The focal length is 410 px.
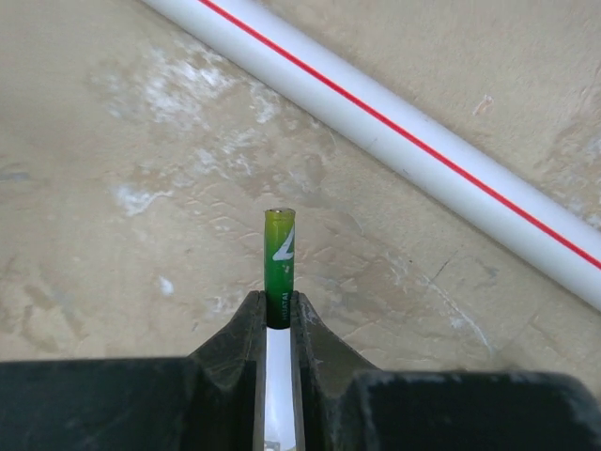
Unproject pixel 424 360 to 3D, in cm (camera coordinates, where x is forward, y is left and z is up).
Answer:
(19.3, -5.8, -6.3)

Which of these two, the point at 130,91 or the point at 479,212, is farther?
the point at 130,91

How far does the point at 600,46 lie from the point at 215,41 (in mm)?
157

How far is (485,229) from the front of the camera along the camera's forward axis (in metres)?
0.168

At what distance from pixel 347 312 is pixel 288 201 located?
5.9 centimetres

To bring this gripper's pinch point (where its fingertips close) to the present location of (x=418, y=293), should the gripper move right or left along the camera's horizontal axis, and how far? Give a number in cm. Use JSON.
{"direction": "right", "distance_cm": 6.1}

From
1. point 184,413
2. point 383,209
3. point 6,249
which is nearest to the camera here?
point 184,413

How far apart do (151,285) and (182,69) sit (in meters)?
0.106

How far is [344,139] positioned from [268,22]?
58mm

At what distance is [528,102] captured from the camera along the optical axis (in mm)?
175

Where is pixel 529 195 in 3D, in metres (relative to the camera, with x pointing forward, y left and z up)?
(0.156, -0.086, 0.011)

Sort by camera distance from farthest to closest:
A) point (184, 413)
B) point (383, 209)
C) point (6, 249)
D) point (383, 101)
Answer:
point (6, 249)
point (383, 209)
point (383, 101)
point (184, 413)

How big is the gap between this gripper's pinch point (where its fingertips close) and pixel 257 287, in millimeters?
52

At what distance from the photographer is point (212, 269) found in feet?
0.652

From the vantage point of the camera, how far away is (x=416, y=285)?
0.620 feet

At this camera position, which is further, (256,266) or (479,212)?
(256,266)

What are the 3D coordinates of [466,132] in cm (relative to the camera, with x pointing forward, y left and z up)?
(17.9, -7.1, 4.0)

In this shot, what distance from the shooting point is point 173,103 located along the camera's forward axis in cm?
19.1

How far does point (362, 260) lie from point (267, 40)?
102 mm

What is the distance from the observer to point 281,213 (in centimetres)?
13.9

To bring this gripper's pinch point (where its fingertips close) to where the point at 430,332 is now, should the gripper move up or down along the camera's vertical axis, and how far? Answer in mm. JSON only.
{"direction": "down", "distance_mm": 21}

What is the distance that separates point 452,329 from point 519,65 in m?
0.118

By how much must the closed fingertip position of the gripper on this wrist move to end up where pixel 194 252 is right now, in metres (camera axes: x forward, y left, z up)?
(0.051, 0.045, 0.015)

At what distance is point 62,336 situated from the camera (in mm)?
213

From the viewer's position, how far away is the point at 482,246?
18.4 centimetres

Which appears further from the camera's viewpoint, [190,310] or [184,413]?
[190,310]

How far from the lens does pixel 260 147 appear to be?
0.620 ft
